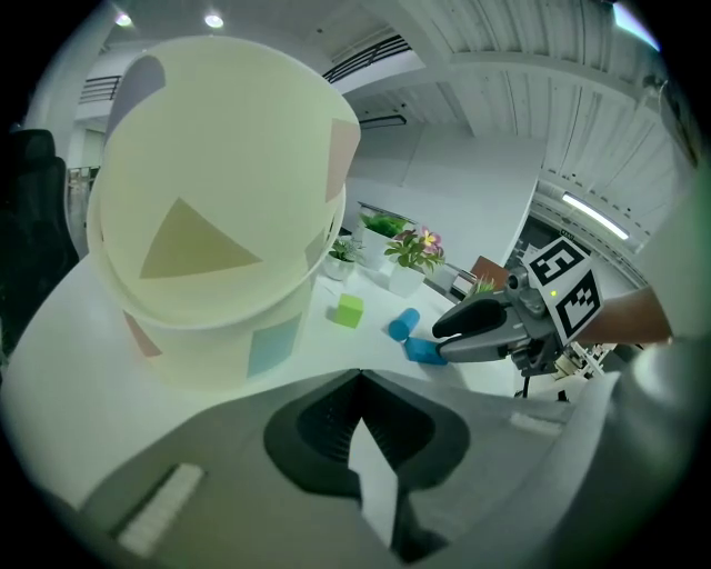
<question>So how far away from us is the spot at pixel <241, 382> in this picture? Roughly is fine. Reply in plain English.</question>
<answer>About 10 cm.</answer>
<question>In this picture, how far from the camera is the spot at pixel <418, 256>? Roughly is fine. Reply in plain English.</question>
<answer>Around 31 cm.</answer>
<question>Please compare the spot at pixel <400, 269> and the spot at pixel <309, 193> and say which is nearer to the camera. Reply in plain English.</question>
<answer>The spot at pixel <309, 193> is closer to the camera.</answer>
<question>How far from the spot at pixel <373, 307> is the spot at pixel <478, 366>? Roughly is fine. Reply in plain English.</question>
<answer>I get 21 cm.</answer>
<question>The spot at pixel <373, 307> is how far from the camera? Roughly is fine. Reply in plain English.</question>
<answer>The depth is 28 cm.</answer>
